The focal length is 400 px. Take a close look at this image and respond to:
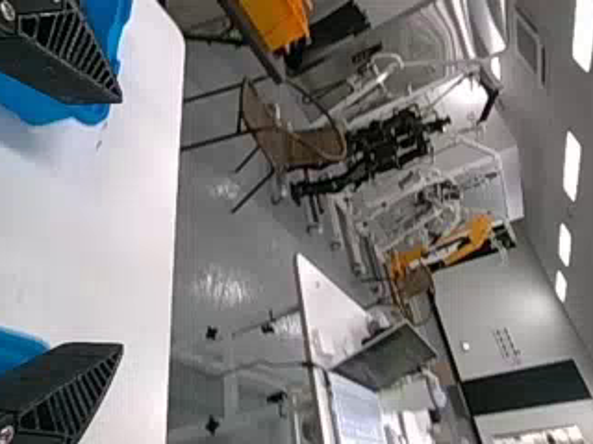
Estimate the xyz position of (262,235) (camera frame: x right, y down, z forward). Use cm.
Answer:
(-23.6, 9.4, 272.2)

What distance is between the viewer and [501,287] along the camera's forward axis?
6.60 metres

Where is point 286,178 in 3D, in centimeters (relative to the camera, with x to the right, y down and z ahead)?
(-9.6, -38.7, 357.4)

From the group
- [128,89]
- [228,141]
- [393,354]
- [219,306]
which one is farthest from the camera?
[228,141]

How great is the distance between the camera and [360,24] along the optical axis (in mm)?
4927

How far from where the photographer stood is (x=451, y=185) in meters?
4.28

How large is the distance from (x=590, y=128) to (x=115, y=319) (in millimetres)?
4991

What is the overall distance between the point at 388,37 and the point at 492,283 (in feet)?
13.76

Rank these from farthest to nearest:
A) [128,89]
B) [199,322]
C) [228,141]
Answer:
[228,141] → [199,322] → [128,89]

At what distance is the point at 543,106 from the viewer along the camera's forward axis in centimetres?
497.2

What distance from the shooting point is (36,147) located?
388mm

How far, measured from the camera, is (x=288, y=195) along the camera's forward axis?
3.41 meters

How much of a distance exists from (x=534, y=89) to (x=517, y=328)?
3552mm

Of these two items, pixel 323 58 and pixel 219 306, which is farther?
pixel 323 58

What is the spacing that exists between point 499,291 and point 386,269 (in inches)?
81.28

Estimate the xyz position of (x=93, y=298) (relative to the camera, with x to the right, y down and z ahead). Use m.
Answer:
(-0.204, 0.078, 0.391)

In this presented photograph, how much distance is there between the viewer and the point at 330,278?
3.69 m

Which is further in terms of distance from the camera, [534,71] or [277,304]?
[534,71]

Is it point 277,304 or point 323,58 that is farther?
point 323,58

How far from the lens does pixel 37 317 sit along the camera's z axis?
0.33 m

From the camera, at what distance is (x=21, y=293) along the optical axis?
1.067ft

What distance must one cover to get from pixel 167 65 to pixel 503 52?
5.73 m

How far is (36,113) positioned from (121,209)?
14.4 centimetres
